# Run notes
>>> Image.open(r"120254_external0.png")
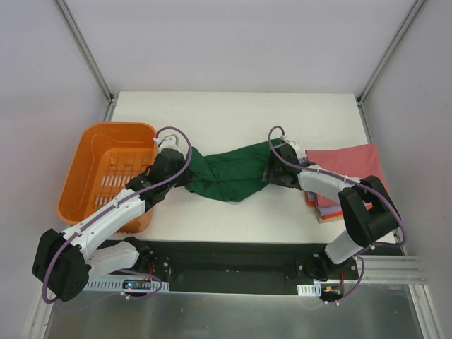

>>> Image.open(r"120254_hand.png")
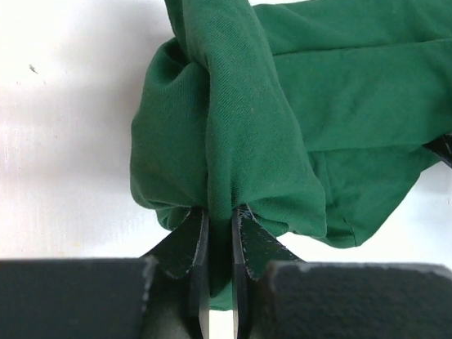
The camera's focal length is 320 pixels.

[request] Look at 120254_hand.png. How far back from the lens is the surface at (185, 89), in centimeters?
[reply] 12.8 cm
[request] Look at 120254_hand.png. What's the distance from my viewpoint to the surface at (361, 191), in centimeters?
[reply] 28.5 cm
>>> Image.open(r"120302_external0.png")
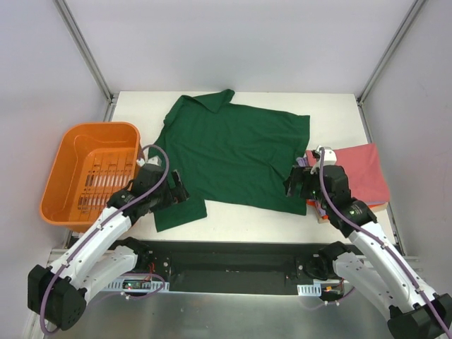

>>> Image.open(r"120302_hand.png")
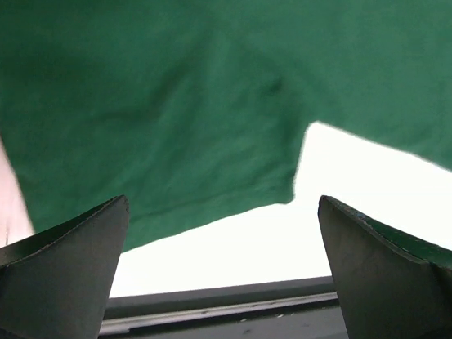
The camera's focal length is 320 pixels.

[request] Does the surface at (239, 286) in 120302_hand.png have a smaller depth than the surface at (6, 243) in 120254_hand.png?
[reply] no
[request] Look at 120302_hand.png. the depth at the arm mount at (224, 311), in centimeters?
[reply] 28.1 cm
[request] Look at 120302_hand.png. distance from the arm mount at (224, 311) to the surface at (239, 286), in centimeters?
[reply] 2.7 cm
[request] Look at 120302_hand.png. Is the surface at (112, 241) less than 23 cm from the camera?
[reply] yes
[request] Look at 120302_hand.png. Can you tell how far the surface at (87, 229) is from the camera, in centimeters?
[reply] 10.6 cm
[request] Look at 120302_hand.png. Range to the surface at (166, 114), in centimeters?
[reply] 20.4 cm
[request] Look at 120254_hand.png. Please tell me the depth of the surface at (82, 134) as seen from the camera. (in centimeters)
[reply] 23.2 cm
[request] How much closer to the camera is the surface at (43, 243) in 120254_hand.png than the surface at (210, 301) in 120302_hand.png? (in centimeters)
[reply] 4.3 cm
